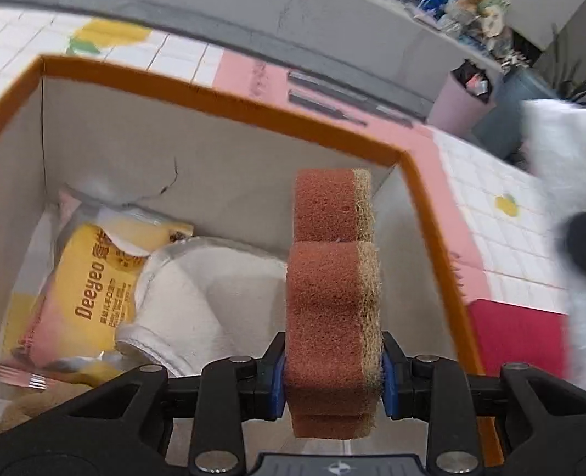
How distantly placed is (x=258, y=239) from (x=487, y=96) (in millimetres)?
1361

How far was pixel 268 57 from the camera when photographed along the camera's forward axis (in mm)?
1341

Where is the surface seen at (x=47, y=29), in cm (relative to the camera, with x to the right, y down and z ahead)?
(-26.9, -22.0, 34.1)

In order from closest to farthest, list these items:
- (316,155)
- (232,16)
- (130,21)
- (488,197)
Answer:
(316,155)
(488,197)
(130,21)
(232,16)

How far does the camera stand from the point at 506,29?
1.562 meters

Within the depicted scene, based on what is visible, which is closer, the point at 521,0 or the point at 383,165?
the point at 383,165

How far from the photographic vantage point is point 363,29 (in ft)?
4.703

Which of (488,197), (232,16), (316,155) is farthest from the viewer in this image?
(232,16)

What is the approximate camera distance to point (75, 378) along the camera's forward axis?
0.523ft

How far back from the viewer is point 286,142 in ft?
0.679

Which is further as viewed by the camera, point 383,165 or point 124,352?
point 383,165

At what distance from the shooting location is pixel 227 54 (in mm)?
423

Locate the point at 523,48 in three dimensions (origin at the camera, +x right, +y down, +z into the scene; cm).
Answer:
(112.1, -96.4, 166.5)

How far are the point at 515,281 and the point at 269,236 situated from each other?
0.910 ft

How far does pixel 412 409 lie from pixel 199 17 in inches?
61.84

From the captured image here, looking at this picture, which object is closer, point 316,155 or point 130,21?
point 316,155

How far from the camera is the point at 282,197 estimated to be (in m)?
0.233

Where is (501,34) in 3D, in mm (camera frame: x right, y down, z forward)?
(944, -964, 1569)

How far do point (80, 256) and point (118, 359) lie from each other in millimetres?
56

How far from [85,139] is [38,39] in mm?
253

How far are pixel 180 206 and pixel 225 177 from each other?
35 mm

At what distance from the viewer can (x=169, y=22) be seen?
1260mm

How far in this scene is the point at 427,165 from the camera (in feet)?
1.463
